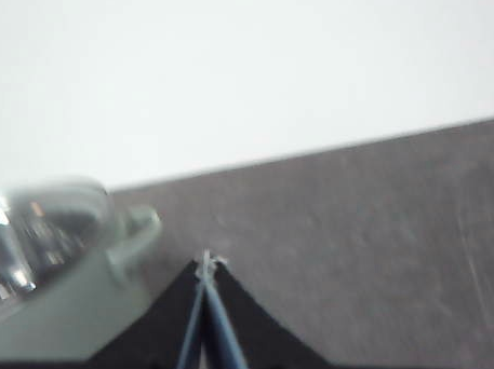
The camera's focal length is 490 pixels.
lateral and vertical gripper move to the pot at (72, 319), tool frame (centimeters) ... left: 9.0, down: 13.3
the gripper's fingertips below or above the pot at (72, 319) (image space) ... above
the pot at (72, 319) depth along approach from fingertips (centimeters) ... 15.1
